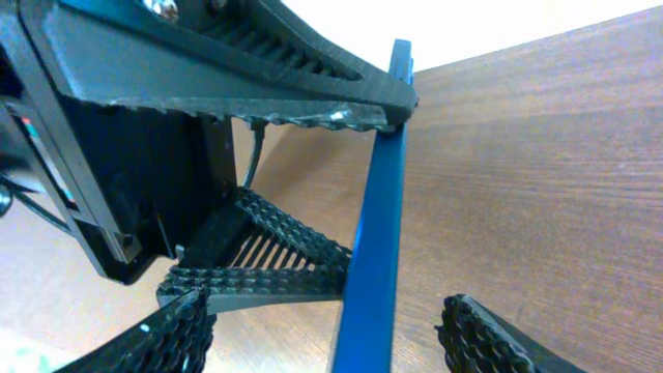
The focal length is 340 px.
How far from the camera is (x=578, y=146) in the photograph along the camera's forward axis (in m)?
0.32

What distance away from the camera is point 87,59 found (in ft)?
0.22

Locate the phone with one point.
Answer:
(378,238)

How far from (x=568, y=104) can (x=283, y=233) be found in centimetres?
35.8

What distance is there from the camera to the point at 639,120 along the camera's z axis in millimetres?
292

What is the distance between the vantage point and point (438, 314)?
30.9cm

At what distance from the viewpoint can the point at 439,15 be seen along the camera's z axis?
0.50 m

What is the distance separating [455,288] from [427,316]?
0.122 ft

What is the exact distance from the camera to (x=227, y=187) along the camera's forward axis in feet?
0.53

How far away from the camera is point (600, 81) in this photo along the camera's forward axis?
0.34 m

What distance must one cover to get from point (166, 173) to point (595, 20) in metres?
0.50

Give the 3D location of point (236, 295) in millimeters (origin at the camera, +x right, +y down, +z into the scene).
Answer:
(-35, 42, 128)

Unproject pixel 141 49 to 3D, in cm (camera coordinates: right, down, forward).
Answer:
(-3.8, -2.8, 6.8)

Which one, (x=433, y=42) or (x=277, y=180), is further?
(x=277, y=180)

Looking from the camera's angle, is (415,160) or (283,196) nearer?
(415,160)

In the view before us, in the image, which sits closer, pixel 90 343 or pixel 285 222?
pixel 285 222

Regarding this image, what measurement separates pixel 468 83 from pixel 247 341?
49.6cm

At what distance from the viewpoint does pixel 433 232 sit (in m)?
0.37
